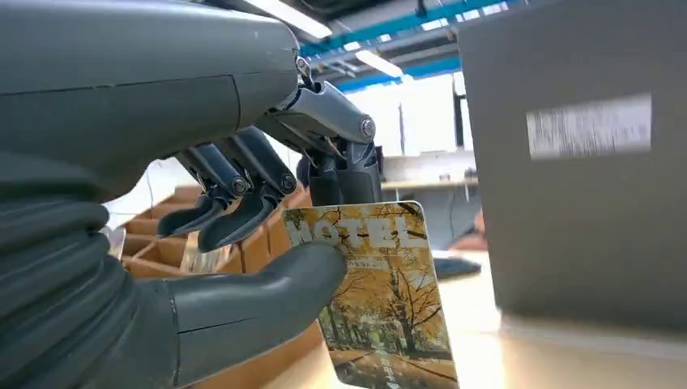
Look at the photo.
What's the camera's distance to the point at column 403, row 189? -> ~2680 mm
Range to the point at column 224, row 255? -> ~218 mm
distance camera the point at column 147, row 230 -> ~332 mm
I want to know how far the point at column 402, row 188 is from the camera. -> ~2663 mm
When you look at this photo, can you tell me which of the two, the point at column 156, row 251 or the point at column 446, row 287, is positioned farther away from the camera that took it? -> the point at column 446, row 287
